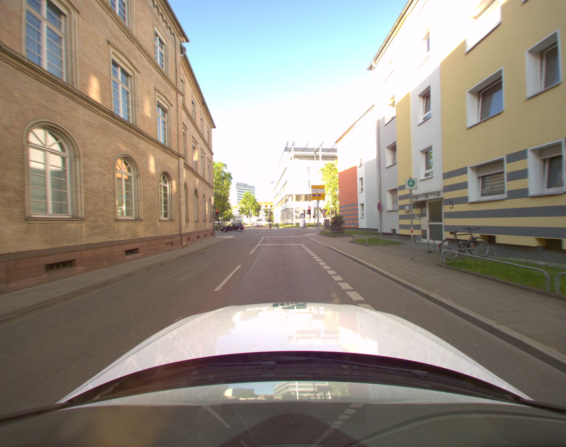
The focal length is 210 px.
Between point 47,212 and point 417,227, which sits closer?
point 47,212

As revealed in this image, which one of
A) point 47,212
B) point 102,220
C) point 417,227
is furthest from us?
point 417,227

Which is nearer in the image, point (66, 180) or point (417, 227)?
point (66, 180)

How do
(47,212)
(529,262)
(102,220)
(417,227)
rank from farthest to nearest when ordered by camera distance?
(417,227) → (102,220) → (47,212) → (529,262)

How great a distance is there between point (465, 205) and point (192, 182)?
57.6 ft

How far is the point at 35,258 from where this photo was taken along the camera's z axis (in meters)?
5.72

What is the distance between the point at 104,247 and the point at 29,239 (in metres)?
2.27

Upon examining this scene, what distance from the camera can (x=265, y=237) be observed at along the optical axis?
22092 mm

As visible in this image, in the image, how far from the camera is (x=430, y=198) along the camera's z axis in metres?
10.0

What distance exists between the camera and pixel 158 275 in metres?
6.82

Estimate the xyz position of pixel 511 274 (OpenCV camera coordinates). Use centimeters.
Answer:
(507, 116, 479)

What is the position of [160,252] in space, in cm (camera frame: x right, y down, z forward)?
(-671, 157, 1120)

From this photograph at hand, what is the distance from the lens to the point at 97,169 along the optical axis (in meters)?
7.72

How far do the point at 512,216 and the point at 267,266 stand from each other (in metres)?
7.85

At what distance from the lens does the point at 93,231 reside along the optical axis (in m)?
7.53

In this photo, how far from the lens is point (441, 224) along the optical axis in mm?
9921

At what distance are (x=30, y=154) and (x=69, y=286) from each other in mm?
3694

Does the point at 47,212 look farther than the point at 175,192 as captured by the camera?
No

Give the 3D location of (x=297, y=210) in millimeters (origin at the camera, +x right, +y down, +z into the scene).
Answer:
(2904, -3164, 59281)

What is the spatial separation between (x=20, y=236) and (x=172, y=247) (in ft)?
23.0

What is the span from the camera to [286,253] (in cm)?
1056

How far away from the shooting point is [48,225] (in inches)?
241

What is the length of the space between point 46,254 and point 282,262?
7.00 metres
